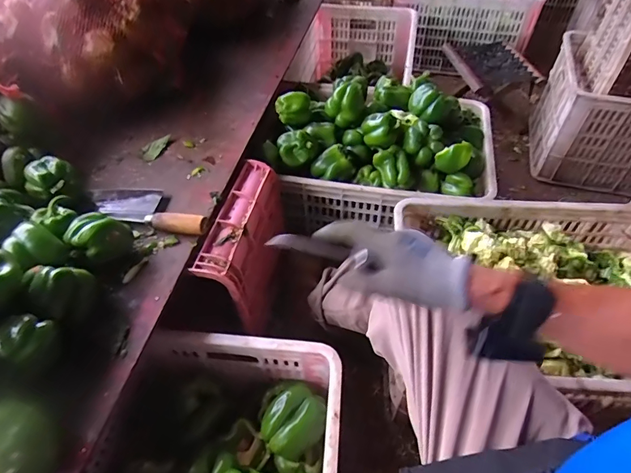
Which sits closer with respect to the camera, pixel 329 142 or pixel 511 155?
pixel 329 142

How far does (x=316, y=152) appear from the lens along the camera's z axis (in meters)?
0.856

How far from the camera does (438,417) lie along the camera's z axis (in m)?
0.441

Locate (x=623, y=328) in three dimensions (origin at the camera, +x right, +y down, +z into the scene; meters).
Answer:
(0.268, 0.080, 0.355)

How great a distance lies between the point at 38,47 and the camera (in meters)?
0.748

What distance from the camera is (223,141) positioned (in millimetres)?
820

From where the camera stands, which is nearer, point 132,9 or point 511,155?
point 132,9

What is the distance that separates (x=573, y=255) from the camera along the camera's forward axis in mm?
738

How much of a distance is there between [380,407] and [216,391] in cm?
34.2

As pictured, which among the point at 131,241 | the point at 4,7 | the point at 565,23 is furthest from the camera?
the point at 565,23

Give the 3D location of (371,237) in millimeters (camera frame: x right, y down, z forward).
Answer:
(57, 1, 411)

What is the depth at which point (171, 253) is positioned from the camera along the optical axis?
0.642 meters

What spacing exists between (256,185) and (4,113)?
0.452m

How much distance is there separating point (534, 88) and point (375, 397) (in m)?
1.192

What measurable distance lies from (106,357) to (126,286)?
114 millimetres

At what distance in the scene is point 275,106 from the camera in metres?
0.893

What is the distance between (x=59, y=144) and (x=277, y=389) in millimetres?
613

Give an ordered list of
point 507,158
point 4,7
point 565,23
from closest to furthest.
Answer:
point 4,7, point 507,158, point 565,23

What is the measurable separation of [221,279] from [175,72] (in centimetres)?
48.4

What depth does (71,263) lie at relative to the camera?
23.32 inches

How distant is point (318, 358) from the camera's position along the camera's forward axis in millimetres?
616

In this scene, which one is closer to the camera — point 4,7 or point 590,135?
point 4,7

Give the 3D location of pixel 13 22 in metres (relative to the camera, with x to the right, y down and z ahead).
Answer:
(-0.547, -0.388, 0.741)
